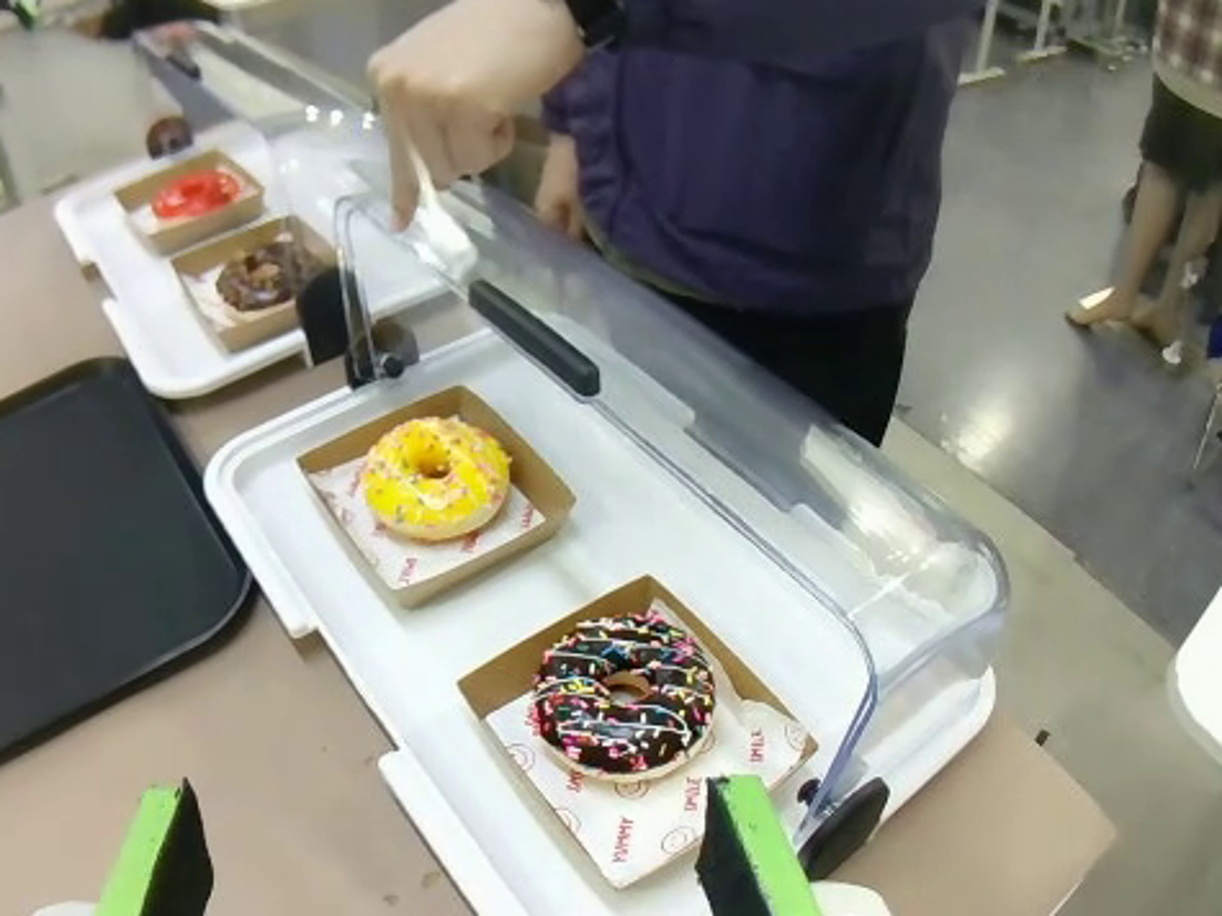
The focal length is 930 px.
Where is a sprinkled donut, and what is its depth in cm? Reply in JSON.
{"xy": [623, 688], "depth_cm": 46.1}
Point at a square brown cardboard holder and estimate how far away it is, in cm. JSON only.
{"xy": [538, 482], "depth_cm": 58.8}
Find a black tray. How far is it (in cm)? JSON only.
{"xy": [57, 564], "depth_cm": 59.1}
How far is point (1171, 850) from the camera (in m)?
1.135
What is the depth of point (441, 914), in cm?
42.1
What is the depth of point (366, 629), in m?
0.537
